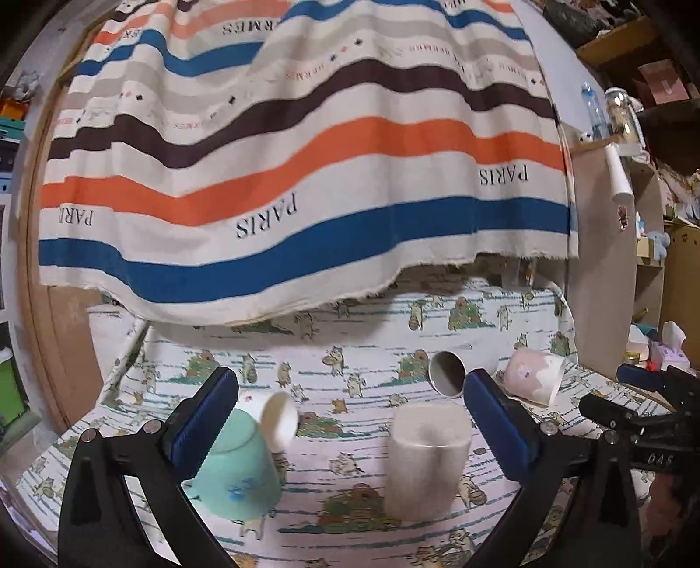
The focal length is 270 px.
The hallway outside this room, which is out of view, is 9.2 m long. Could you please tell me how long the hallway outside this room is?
The hallway outside this room is 9.2 m long.
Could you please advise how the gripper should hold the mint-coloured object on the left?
Gently, by its sides.
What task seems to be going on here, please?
It looks like a gripper is being used to pick up or arrange cups.
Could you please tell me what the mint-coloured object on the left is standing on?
It is standing on a white cloth printed with small animals.
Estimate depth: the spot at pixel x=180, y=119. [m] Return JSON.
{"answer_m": 0.399}
